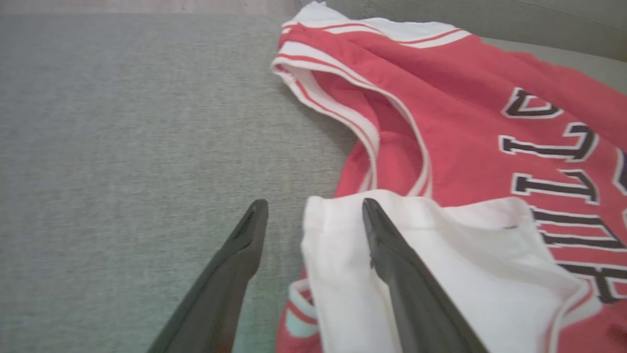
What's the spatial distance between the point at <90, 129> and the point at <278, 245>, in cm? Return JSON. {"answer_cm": 11.8}
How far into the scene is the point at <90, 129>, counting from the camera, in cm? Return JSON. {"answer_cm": 12.3}
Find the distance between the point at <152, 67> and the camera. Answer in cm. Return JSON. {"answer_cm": 14.2}
